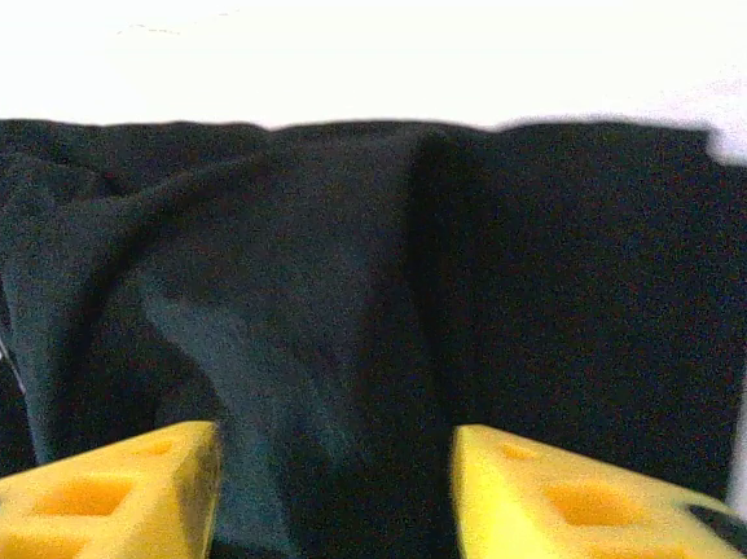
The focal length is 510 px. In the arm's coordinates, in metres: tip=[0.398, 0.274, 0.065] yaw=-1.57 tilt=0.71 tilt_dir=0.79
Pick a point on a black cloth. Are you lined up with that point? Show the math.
Black cloth: pixel (297, 342)
Going straight down, the gripper lands at: (341, 445)
Offset right in the image: about -0.011 m
Offset up in the image: about 0.018 m
Image right, in the arm's axes = (cos(yaw), sin(yaw)) = (cos(-1.57), sin(-1.57)) = (0.001, -1.000)
Image up, in the arm's axes = (-sin(yaw), cos(yaw)) = (1.000, 0.001)
Move = offset right * image right + offset up * image up = -0.011 * (0.001, -1.000) + 0.018 * (1.000, 0.001) = (0.018, 0.011) m
Target = tip + move = (0.398, 0.274) + (0.018, 0.011) = (0.416, 0.285) m
Distance to move = sqrt(0.018^2 + 0.011^2) = 0.021 m
Lined up (within 0.02 m)? 0.021 >= 0.02, so no
